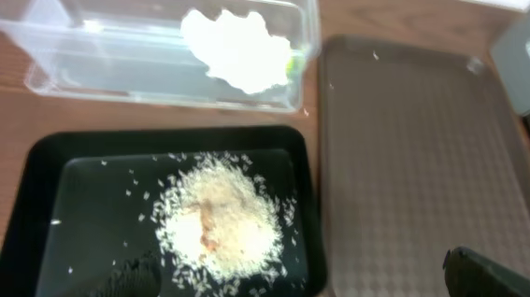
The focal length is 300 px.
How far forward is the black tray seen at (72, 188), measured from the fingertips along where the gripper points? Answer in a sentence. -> Along the gripper's pointing direction, the black tray seen at (72, 188) lies ahead of the fingertips by 19.4 cm.
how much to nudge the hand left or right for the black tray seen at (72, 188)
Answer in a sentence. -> Centering the tool tip on the black tray seen at (72, 188) calls for a sideways translation of 23.6 cm left.
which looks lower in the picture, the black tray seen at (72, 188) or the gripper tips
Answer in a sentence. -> The gripper tips are lower in the picture.
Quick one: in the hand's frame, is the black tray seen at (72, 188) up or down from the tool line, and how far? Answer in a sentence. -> The up/down offset of the black tray seen at (72, 188) from the tool axis, in the end effector's frame, is 9.3 cm down.
